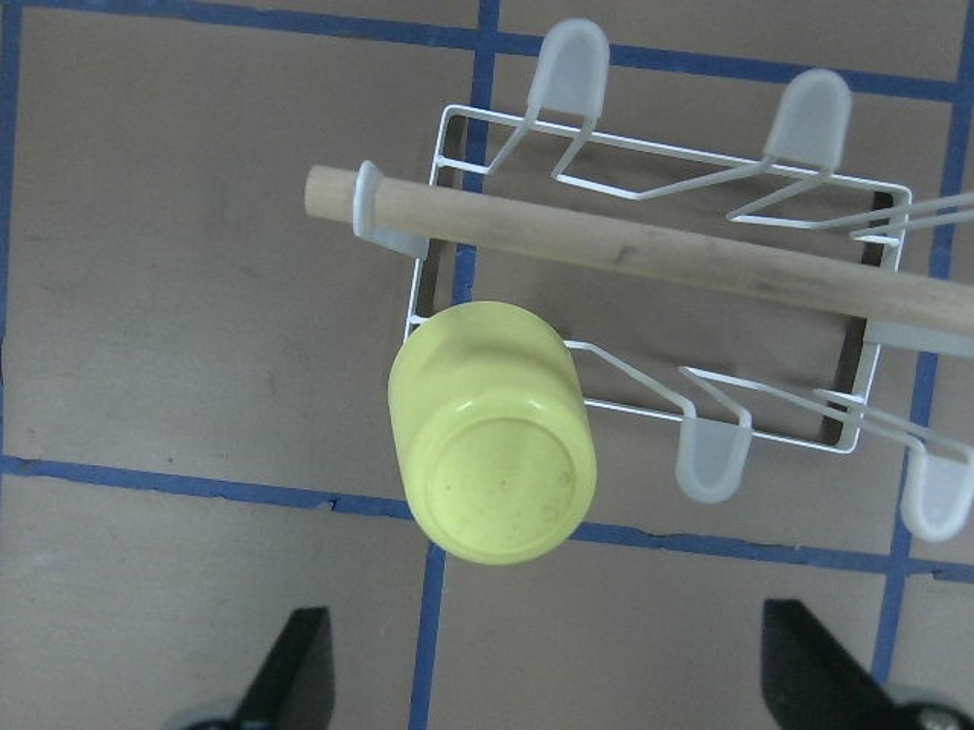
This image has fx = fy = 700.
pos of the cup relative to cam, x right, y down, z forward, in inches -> (0.0, 1.0, 7.9)
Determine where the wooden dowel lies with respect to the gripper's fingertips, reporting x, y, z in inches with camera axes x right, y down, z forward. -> (0.6, -3.6, 0.9)
